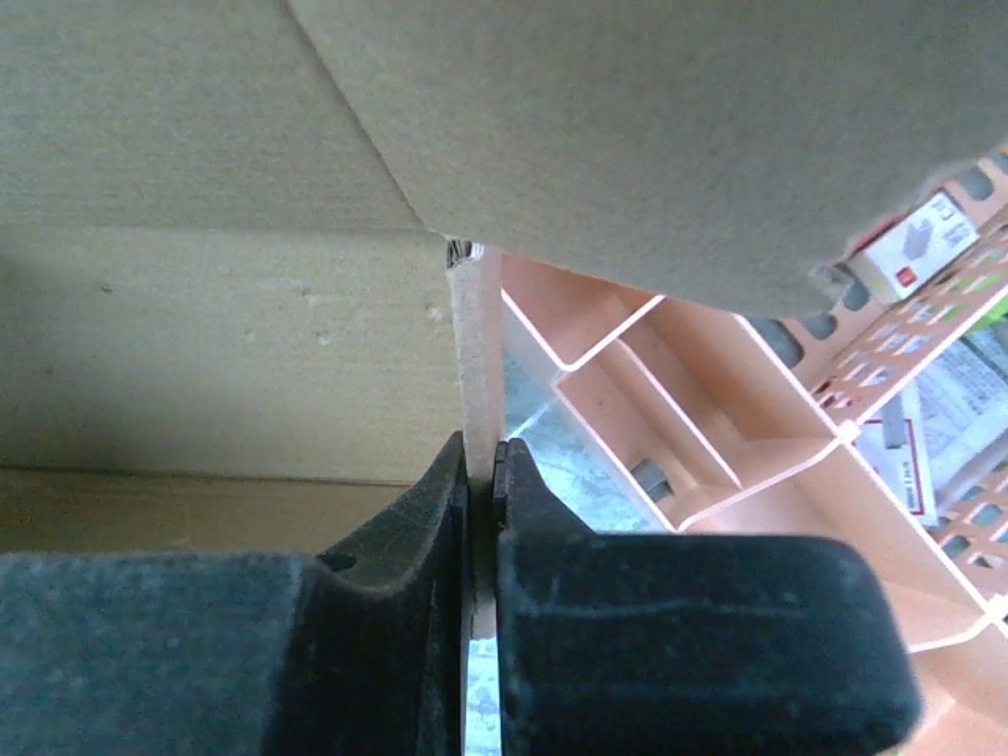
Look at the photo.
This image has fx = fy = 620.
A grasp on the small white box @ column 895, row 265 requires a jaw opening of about 30 millimeters.
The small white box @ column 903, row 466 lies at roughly 275 millimeters from the camera.
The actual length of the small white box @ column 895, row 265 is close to 59 millimeters.
